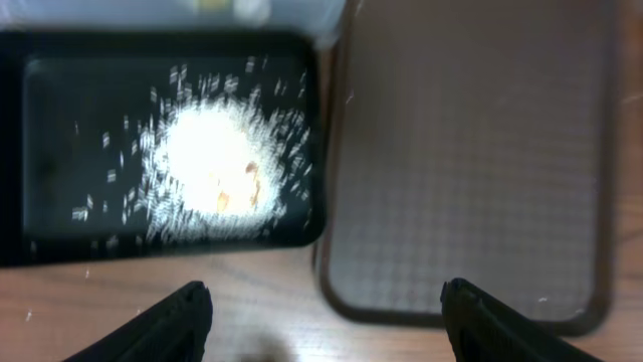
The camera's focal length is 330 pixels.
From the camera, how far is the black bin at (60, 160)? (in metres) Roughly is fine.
0.28 metres

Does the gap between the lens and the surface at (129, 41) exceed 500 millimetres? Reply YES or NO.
NO

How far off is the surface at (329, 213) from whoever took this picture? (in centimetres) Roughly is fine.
31 centimetres

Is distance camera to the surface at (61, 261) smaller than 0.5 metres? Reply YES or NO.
YES

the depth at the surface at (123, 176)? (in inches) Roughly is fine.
11 inches

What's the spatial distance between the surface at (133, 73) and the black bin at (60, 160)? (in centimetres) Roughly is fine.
10 centimetres

